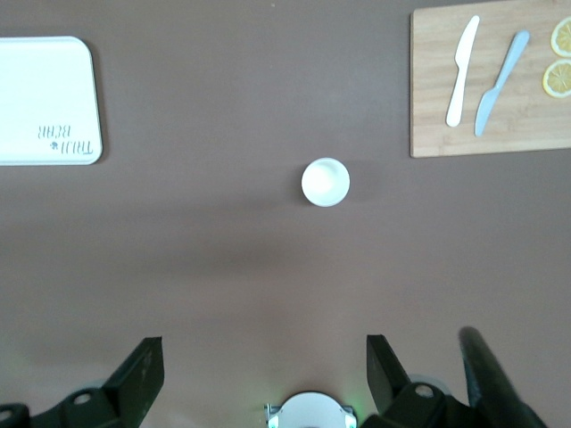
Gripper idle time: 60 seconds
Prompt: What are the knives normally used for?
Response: cutting or spreading food

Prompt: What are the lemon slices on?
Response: a wooden board

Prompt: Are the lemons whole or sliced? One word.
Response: Sliced

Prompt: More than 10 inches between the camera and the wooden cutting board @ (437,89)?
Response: yes

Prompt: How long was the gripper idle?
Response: The gripper was idle for 60 seconds.

